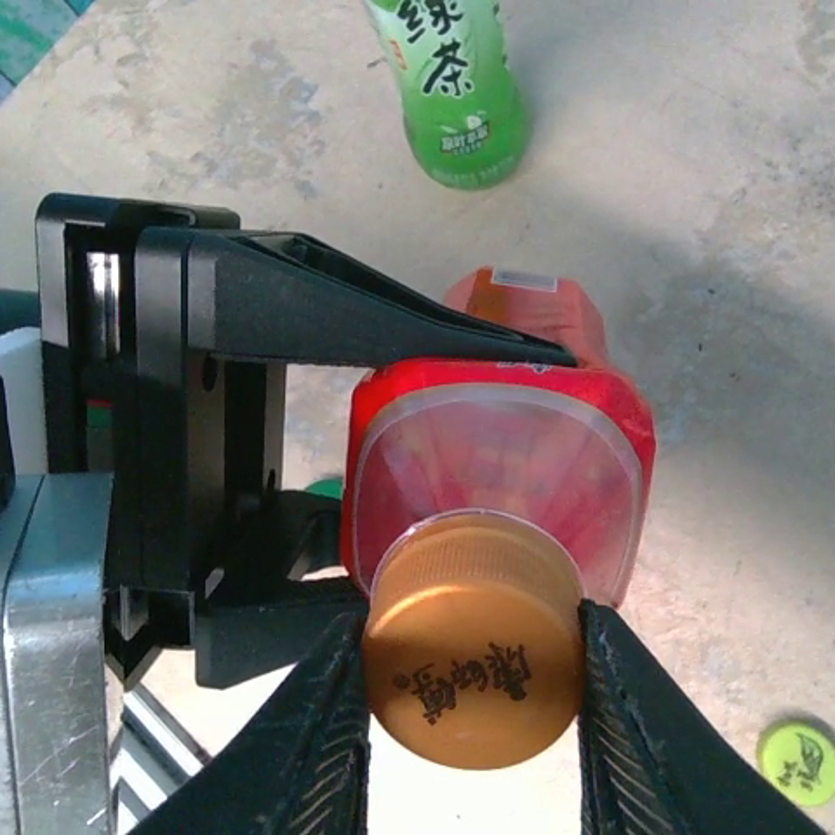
Q1. The distance from the gripper fingertips to the orange cap at (475, 670) is what? (in inches) Return JSON.
A1. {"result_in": 0.3}

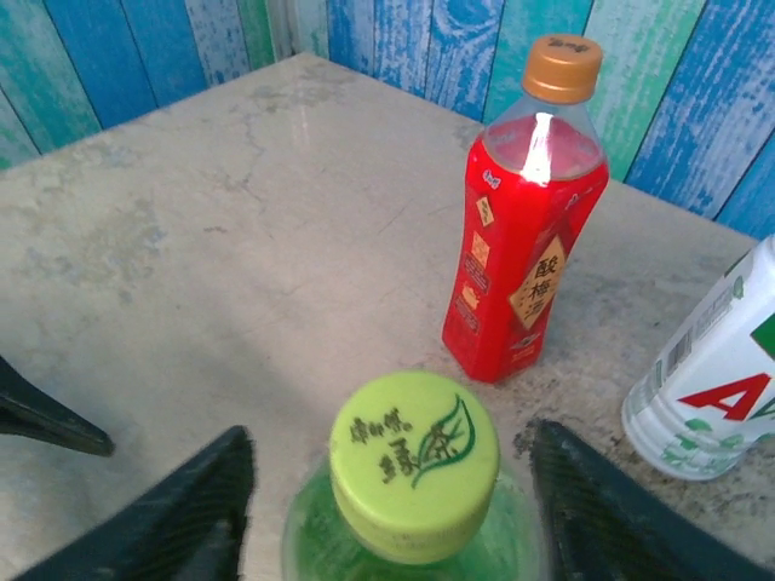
Q2. The distance from the gripper fingertips to the red bottle at (521, 268) is what? (in inches) Return JSON.
A2. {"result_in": 6.9}

